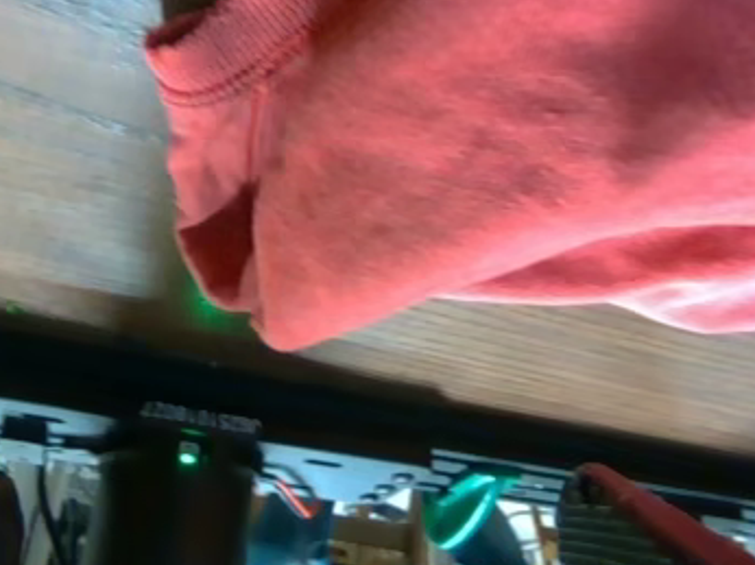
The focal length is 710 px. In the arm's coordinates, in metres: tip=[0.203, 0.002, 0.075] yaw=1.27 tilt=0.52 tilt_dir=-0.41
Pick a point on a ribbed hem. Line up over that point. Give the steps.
Ribbed hem: at (221, 46)
Spot straight below the gripper: (305, 198)
Gap right in the picture ≈ -0.018 m
Gap up in the picture ≈ 0.007 m
Picture right, in the arm's axes = (cos(yaw), sin(yaw)) = (cos(1.27), sin(1.27)) = (0.296, 0.955)
Picture up, in the arm's axes = (-sin(yaw), cos(yaw)) = (-0.955, 0.296)
Move = gap right × picture right + gap up × picture up = -0.018 × (0.296, 0.955) + 0.007 × (-0.955, 0.296) = (-0.012, -0.015) m
Target = tip + move = (0.203, 0.002) + (-0.012, -0.015) = (0.191, -0.013) m
Distance to move = √((-0.012)² + (-0.015)²) = 0.019 m
Already lined up (within 0.02 m)? 0.019 < 0.02, so yes
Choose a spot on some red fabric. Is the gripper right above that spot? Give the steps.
Red fabric: at (579, 81)
Spot straight below the gripper: (305, 198)
Gap right in the picture ≈ 0.038 m
Gap up in the picture ≈ 0.031 m
Picture right, in the arm's axes = (cos(yaw), sin(yaw)) = (cos(1.27), sin(1.27)) = (0.296, 0.955)
Picture up, in the arm's axes = (-sin(yaw), cos(yaw)) = (-0.955, 0.296)
Move = gap right × picture right + gap up × picture up = 0.038 × (0.296, 0.955) + 0.031 × (-0.955, 0.296) = (-0.018, 0.045) m
Target = tip + move = (0.203, 0.002) + (-0.018, 0.045) = (0.185, 0.047) m
Distance to move = √((-0.018)² + 0.045²) = 0.048 m
Lined up (within 0.02 m)? 0.048 ≥ 0.02, so no
